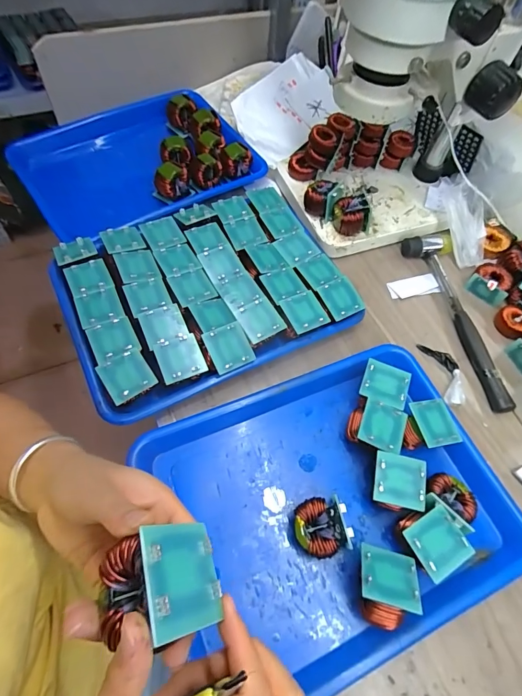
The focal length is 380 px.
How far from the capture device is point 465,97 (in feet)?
1.532

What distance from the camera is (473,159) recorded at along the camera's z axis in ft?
1.949

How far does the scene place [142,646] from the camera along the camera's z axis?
144 millimetres

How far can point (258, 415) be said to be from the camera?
1.342 ft

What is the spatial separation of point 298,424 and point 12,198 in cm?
142.0

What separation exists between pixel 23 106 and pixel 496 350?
1.400 metres

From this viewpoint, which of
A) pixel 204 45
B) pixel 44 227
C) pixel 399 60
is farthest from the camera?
pixel 44 227

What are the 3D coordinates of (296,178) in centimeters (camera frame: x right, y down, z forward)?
(5.6, -26.4, 58.5)

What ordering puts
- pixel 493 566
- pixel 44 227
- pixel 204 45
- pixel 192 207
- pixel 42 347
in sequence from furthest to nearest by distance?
pixel 44 227 → pixel 42 347 → pixel 204 45 → pixel 192 207 → pixel 493 566

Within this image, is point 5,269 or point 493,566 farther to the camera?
point 5,269

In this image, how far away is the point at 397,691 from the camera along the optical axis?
0.309 metres

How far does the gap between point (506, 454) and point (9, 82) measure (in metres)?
1.584

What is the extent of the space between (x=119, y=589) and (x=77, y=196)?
0.628 meters

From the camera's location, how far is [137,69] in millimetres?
629

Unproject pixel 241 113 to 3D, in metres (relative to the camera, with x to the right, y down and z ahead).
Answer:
(-0.032, -0.387, 0.620)

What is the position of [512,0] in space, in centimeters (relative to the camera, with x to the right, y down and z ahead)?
(28.7, -39.7, 42.8)

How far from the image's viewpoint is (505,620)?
1.115 feet

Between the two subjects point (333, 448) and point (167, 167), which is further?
point (167, 167)

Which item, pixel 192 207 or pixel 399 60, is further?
pixel 192 207

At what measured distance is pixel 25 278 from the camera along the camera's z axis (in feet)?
4.712

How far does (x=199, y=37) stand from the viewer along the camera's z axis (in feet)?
2.033

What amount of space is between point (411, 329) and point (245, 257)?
0.778 feet

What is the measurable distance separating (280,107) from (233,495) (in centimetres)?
60.2
